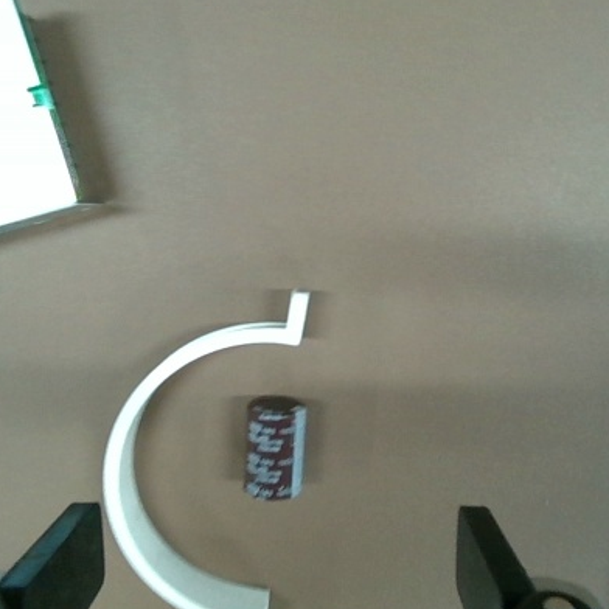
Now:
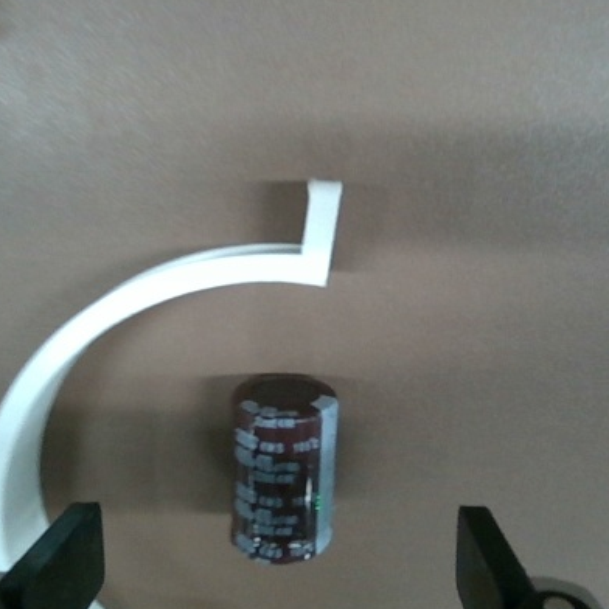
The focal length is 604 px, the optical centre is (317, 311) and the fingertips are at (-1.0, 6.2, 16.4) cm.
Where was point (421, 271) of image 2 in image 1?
[356, 338]
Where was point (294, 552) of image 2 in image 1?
[279, 493]
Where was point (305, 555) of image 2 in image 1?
[286, 495]
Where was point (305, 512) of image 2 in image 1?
[286, 469]
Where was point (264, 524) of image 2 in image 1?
[263, 476]
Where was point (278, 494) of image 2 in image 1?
[271, 458]
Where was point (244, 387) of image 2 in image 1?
[254, 401]
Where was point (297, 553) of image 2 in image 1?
[281, 494]
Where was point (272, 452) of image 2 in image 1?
[268, 434]
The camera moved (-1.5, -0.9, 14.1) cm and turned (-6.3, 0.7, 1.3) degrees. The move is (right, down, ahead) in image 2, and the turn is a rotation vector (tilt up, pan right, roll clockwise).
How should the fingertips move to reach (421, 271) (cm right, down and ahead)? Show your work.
In image 1: (356, 338)
Lens distortion: small
Without the rotation = (356, 338) rotated by (6.3, -0.7, -1.3) degrees = (348, 271)
Disparity in x = 348 - 421 = -73 px
Pixels from centre = 348 - 317 = 31 px
Depth = (focal length * move right - pixels from centre * move ahead) / disparity = (604 * (-1.5) - 31 * 14.1) / (-73) = (-906 - 437.1) / (-73) = -1343.1 / (-73) = 18.4 cm
Right of the camera = (x - centre x) * depth / focal length = (421 - 317) * 18.4 / 604 = 3.2 cm
Down from the camera = (y - centre y) * depth / focal length = (271 - 311) * 18.4 / 604 = -1.2 cm
Offset = (right, down, depth) - fingertips = (3.2, -1.2, 18.4) - (-1.0, 6.2, 16.4) = (4.2, -7.4, 2.0) cm
Between the fingers? no
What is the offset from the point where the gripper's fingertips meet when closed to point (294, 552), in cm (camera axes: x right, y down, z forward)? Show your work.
In image 1: (279, 493)
Lens distortion: small
Without the rotation = (279, 493) rotated by (6.3, -0.7, -1.3) degrees = (276, 424)
Disparity in y = 424 - 552 = -128 px
Pixels from centre = 424 - 311 = 113 px
Depth = (focal length * move down - pixels from centre * move ahead) / disparity = (604 * (-0.9) - 113 * 14.1) / (-128) = (-543.6 - 1593.3) / (-128) = -2136.9 / (-128) = 16.7 cm
Right of the camera = (x - centre x) * depth / focal length = (294 - 317) * 16.7 / 604 = -0.6 cm
Down from the camera = (y - centre y) * depth / focal length = (552 - 311) * 16.7 / 604 = 6.7 cm
Offset = (right, down, depth) - fingertips = (-0.6, 6.7, 16.7) - (-1.0, 6.2, 16.4) = (0.4, 0.5, 0.3) cm
Between the fingers? yes
